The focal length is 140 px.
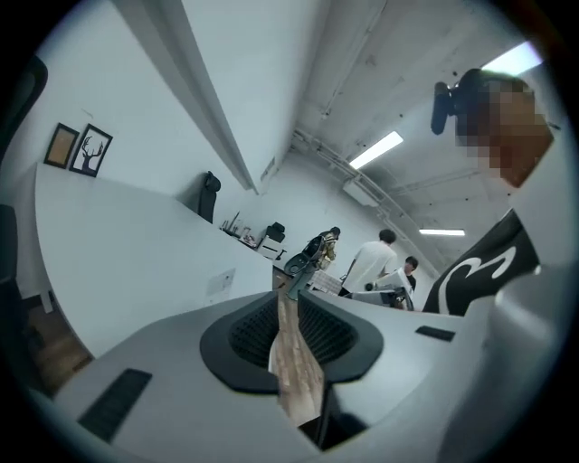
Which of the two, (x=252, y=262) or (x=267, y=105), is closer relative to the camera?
(x=252, y=262)

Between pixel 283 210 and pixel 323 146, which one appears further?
pixel 283 210

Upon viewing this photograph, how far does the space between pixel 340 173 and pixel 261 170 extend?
7.075ft

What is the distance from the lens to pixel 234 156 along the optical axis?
1.447 metres

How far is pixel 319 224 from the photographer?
3326 mm

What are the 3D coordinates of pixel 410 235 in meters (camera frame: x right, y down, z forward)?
(3.677, 0.174, 3.314)

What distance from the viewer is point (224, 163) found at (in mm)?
1362

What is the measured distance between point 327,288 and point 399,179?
8.940 feet

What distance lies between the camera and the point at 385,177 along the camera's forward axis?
8.654 feet

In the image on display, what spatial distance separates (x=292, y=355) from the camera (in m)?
1.117

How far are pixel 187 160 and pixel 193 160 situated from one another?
0.061m

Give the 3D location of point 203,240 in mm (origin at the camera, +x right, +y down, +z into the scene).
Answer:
(-434, 57, 631)

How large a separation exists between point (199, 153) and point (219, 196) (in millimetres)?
805

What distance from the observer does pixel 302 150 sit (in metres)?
3.008

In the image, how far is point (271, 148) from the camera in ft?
6.682

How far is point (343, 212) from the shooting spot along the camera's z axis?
3.366 metres

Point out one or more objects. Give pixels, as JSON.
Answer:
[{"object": "card", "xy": [219, 282]}]

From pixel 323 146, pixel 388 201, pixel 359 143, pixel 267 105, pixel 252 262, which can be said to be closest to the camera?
pixel 252 262
